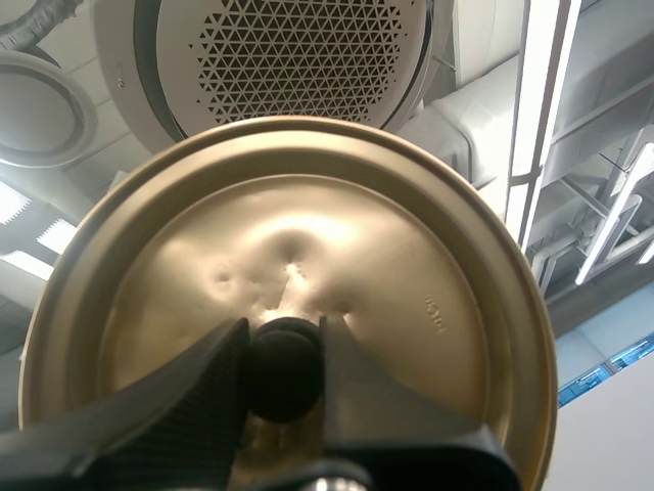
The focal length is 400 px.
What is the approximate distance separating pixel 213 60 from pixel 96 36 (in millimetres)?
235

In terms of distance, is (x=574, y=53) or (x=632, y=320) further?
(x=632, y=320)

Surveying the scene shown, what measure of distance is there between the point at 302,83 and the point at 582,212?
3.874 metres

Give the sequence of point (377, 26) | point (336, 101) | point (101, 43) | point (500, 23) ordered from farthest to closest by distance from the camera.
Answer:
point (500, 23)
point (336, 101)
point (377, 26)
point (101, 43)

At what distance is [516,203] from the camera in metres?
2.086

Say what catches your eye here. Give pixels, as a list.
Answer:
- lid [409, 276]

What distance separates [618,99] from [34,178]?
2622 mm

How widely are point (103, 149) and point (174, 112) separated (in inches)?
45.15

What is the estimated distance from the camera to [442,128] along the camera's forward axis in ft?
6.236

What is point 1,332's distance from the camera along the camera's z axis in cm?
250.4

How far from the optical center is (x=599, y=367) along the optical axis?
4.467 m

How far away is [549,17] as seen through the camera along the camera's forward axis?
1.317m

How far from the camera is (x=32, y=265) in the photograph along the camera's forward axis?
1157 mm

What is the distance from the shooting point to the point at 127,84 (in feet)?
2.873

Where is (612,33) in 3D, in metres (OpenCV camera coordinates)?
(1.372, -1.042, 1.940)

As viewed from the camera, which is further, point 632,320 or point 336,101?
point 632,320

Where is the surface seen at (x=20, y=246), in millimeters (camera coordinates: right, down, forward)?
(-863, 5, 1081)

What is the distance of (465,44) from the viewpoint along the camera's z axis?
1.773m
